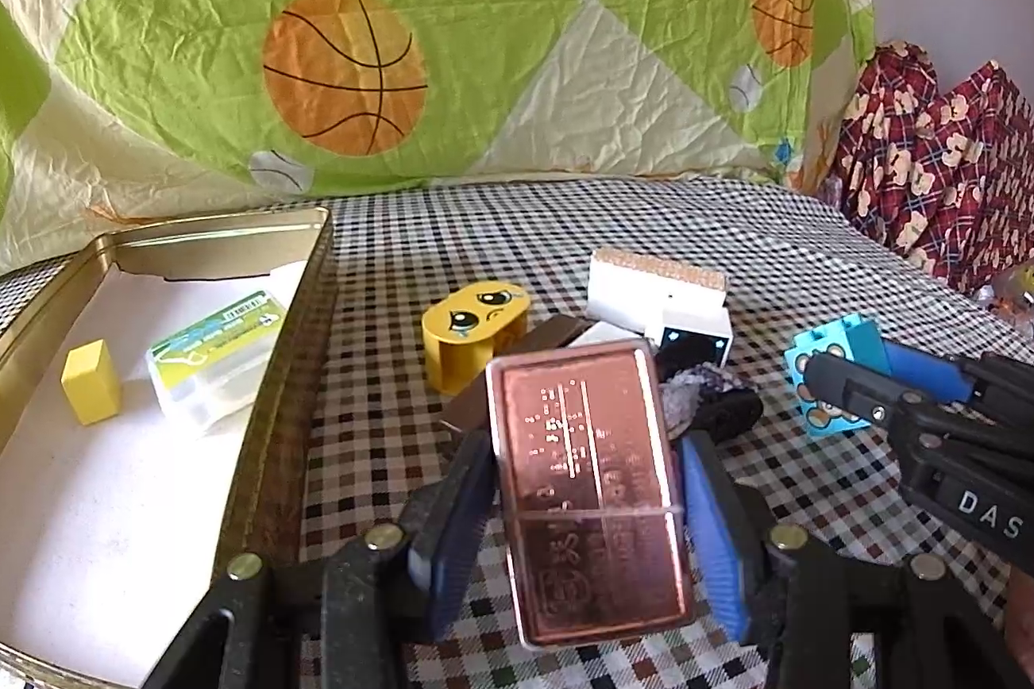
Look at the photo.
(1) A point one quarter of the way from the yellow face brick at [474, 335] toward the star-printed cube at [692, 339] lies on which side of the yellow face brick at [474, 335], left or right?
Solution: right
(2) Suppose I mirror this picture across its horizontal axis. Would the star-printed cube at [692, 339] then appear on the left or right?
Solution: right
